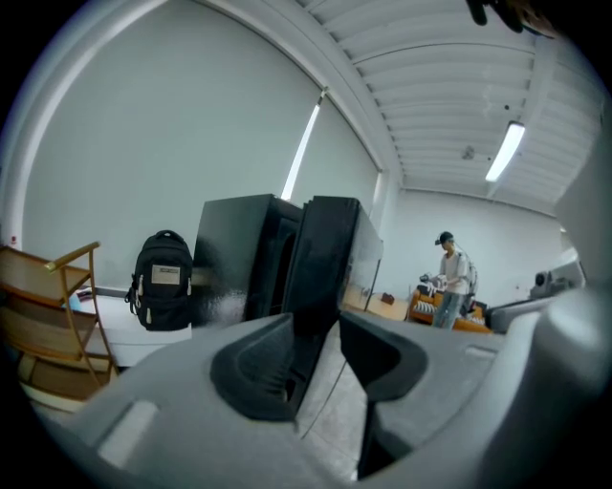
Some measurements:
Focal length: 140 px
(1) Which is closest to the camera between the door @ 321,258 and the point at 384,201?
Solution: door @ 321,258
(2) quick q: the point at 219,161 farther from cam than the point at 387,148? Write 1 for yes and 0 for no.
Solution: 0
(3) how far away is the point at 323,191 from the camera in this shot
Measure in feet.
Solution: 4.5
